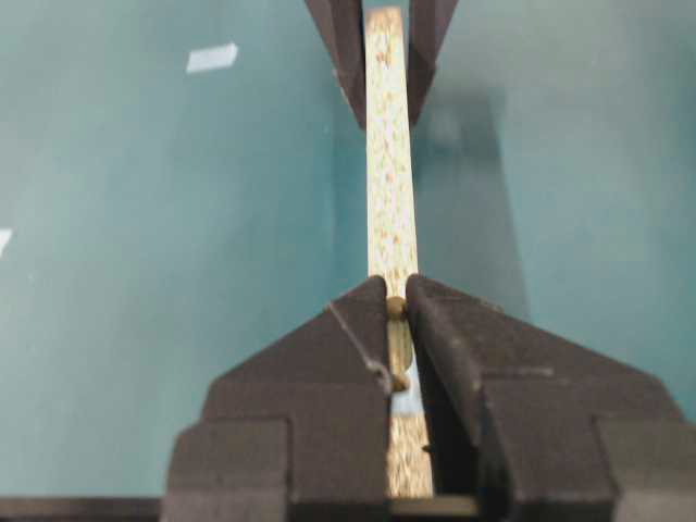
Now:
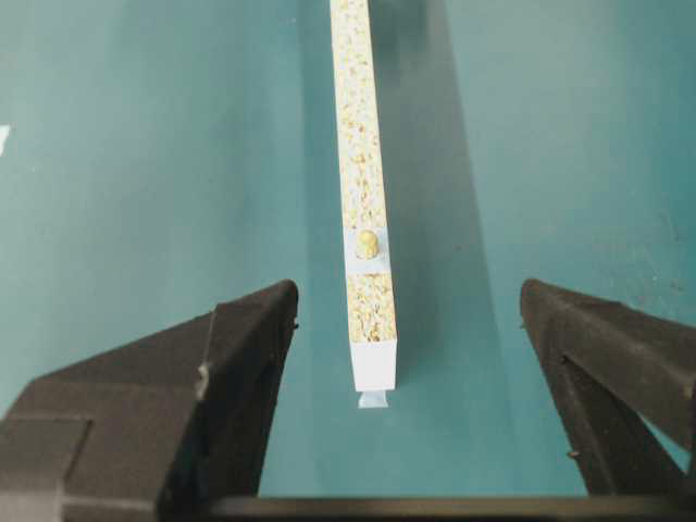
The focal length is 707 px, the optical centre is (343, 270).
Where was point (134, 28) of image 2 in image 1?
[160, 137]
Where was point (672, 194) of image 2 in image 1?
out of view
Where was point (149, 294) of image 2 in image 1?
[135, 427]
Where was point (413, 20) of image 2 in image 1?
[460, 135]
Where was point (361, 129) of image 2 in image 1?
[394, 241]
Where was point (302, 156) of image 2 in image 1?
[329, 275]
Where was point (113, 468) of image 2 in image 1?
on the gripper
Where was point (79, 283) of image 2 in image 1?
[57, 409]
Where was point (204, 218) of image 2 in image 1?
[210, 340]
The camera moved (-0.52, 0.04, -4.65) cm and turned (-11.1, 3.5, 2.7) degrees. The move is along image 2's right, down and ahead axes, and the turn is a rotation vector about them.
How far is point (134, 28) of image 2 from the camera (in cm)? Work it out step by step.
Same point in image 1: (160, 137)
Lens distortion: small
Corrected for the turn = (160, 137) rotated by (11.1, -3.5, -2.7) degrees = (91, -5)
Parallax in x = 91 − 134 = -43 px
Pixels from centre = 91 − 343 = -252 px
Depth = (focal length × move right − pixels from centre × move ahead) / parallax = (707 × (-0.52) − (-252) × (-4.65)) / (-43) = (-367.64 − 1171.8) / (-43) = -1539.44 / (-43) = 35.8 cm
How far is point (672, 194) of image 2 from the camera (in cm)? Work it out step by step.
Same point in image 1: out of view, so can't triangulate
Depth ≈ 29.9 cm
